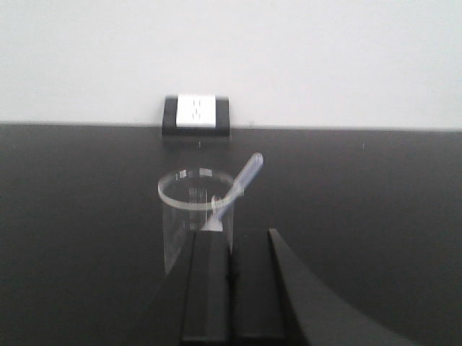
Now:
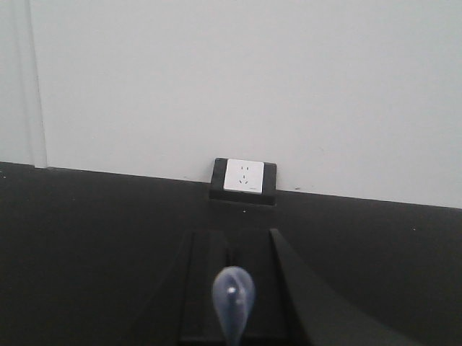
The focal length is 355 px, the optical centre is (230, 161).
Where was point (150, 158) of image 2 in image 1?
[96, 102]
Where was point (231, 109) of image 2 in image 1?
[177, 41]
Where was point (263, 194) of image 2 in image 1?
[218, 128]
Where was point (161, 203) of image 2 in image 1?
[111, 141]
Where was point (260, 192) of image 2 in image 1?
[214, 125]
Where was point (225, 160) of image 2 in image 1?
[176, 96]
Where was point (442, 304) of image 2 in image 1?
[391, 195]
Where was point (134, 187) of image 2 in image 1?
[81, 130]
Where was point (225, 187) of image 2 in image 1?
[178, 124]
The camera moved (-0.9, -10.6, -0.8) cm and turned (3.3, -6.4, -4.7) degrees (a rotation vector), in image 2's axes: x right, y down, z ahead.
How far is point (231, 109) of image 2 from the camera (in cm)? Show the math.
Match in image 1: (177, 41)
Lens distortion: small
With the camera's turn undone = (177, 41) rotated by (-3.3, 6.4, 4.7) degrees = (226, 62)
Shift in y = 62 - 109 = -47 px
Pixels from centre = 62 - 161 = -99 px
Depth = (focal length × move down - pixels from centre × move ahead) / shift = (355 × (-10.6) - (-99) × (-0.8)) / (-47) = (-3763 - 79.2) / (-47) = -3842.2 / (-47) = 81.7 cm
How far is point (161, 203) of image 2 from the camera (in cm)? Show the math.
Match in image 1: (111, 141)
Lens distortion: small
With the camera's turn undone = (111, 141) rotated by (-3.3, 6.4, 4.7) degrees = (155, 154)
Shift in y = 154 - 203 = -49 px
Pixels from centre = 154 - 161 = -7 px
Depth = (focal length × move down - pixels from centre × move ahead) / shift = (355 × (-10.6) - (-7) × (-0.8)) / (-49) = (-3763 - 5.6) / (-49) = -3768.6 / (-49) = 76.9 cm
